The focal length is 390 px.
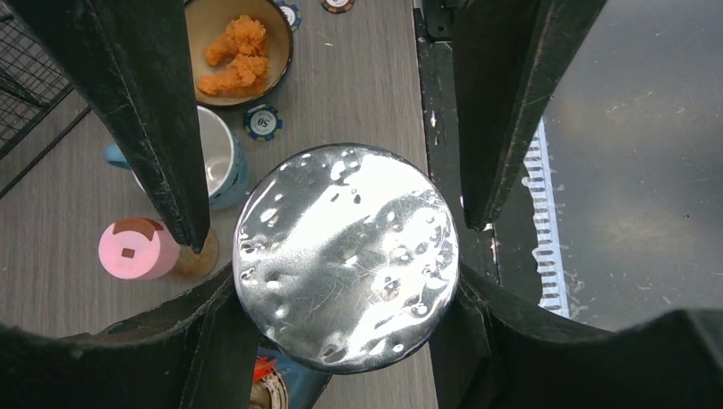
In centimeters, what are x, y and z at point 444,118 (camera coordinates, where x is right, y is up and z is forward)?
(8.9, 9.3, 41.8)

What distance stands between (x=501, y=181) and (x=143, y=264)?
275 millimetres

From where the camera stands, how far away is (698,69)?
0.431 metres

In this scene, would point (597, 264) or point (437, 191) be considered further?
point (597, 264)

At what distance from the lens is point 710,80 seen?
429 mm

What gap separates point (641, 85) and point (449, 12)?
0.746 ft

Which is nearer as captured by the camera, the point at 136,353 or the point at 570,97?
the point at 136,353

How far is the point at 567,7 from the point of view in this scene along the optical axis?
0.074 metres

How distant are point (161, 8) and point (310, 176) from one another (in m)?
0.053

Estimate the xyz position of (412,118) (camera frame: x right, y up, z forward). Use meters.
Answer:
(0.055, 0.092, 0.417)

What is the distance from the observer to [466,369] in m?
0.085

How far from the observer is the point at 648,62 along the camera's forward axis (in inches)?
16.97

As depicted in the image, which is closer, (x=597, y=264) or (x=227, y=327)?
(x=227, y=327)

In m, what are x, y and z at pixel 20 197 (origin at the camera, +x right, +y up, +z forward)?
(-0.355, 0.007, 0.394)

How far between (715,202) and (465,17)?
18.11 inches

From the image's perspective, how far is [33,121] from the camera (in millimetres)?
375

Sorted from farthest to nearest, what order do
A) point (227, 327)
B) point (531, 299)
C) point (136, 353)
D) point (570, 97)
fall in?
point (570, 97) → point (531, 299) → point (227, 327) → point (136, 353)

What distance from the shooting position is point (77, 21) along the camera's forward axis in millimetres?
65

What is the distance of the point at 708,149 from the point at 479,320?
1.622 feet

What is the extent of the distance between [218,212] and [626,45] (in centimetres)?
48.6

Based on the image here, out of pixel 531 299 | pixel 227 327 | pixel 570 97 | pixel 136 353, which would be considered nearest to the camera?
pixel 136 353

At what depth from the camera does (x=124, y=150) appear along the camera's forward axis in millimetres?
82

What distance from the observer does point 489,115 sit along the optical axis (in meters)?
0.099
